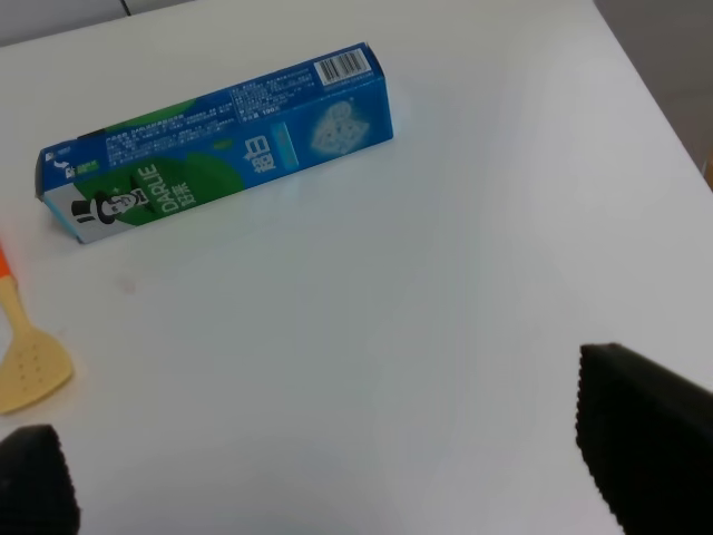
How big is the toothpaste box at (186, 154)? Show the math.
Real span ≈ 22.6 cm
Endpoints: (44, 203), (385, 88)
Span in pixels = √((385 − 44)² + (203 − 88)²) = 360 px
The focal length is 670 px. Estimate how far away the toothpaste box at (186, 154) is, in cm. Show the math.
Depth = focal length × real span ÷ span in pixels = 670 × 22.6 ÷ 360 = 42.1 cm
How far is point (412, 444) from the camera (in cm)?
34.2
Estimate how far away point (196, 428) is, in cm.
35.9
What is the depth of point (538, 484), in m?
0.32
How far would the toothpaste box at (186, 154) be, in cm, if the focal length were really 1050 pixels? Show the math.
Depth = focal length × real span ÷ span in pixels = 1050 × 22.6 ÷ 360 = 65.9 cm
